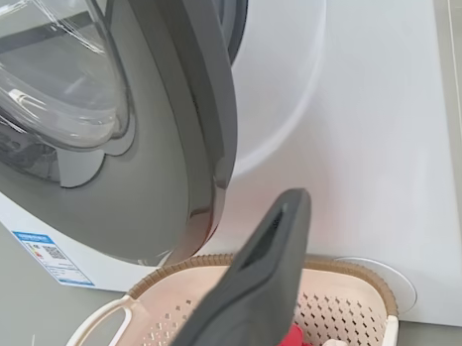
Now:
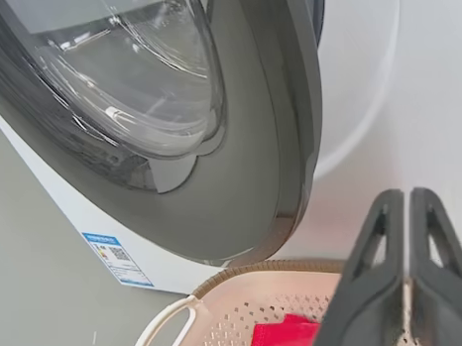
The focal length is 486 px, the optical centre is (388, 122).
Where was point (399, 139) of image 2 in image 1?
[335, 124]
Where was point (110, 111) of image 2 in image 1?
[16, 95]
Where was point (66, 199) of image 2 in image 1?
out of view
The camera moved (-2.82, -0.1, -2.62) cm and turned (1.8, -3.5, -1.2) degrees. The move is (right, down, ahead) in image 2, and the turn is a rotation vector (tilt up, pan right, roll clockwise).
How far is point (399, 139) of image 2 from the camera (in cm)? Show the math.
In image 1: (335, 124)
Lens distortion: small
Without the rotation = (335, 124) rotated by (-1.8, 3.5, 1.2) degrees = (365, 138)
Parallax in x = 365 - 399 = -34 px
Pixels from centre = 365 - 388 = -23 px
Depth = (focal length * move right - pixels from centre * move ahead) / parallax = (486 * (-2.82) - (-23) * (-2.62)) / (-34) = (-1370.52 - 60.26) / (-34) = -1430.78 / (-34) = 42.1 cm
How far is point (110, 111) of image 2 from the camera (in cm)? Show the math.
In image 1: (16, 95)
Lens distortion: too large to triangulate
Depth ~ 48.6 cm
